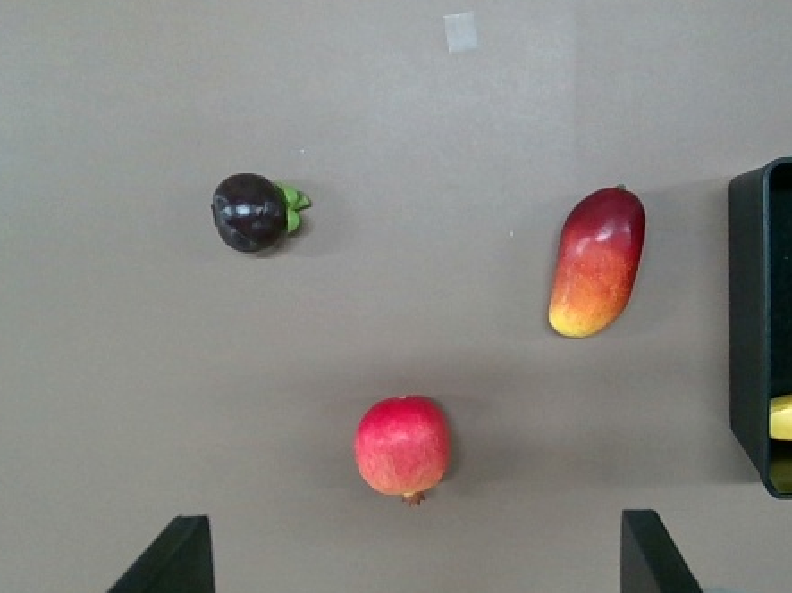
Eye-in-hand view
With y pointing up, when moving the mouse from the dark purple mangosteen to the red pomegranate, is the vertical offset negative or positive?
negative
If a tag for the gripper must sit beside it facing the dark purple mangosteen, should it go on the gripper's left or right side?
left
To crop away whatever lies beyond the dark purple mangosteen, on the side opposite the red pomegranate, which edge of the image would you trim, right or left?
left
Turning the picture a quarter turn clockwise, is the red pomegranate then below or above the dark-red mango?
above
